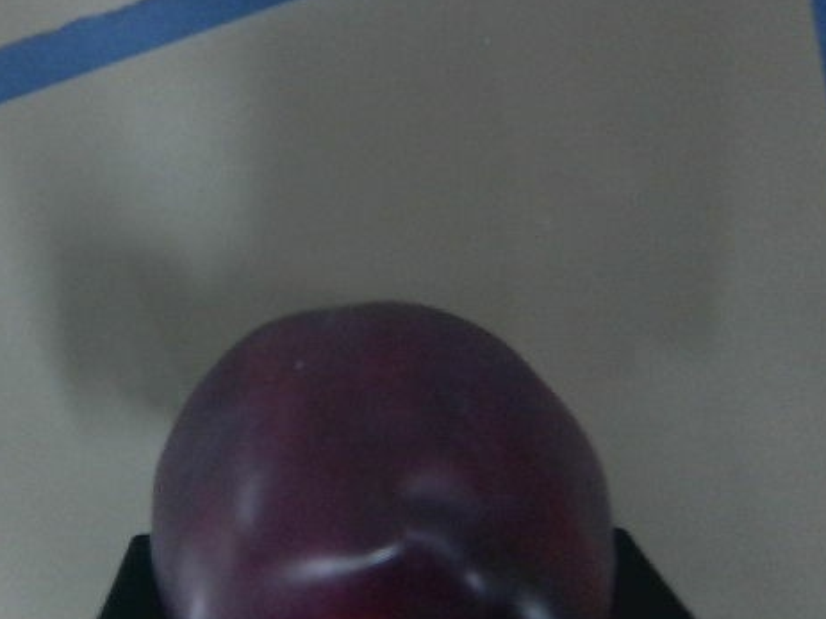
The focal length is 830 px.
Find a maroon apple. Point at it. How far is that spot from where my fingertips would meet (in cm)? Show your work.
Where the fingertips would meet: pixel (375, 564), depth ≈ 16.0 cm
Maroon apple: pixel (380, 500), depth ≈ 11.4 cm
Ahead = object depth - fingertip depth = 11.4 - 16.0 = -4.6 cm
Right of the fingertips ≈ -0.3 cm
Down from the fingertips ≈ -2.5 cm
Distance = √(ahead² + right² + down²) = √((-4.6)² + (-0.3)² + (-2.5)²) = 5.2 cm
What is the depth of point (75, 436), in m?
0.175
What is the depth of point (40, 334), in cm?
16.9
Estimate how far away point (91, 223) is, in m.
0.163
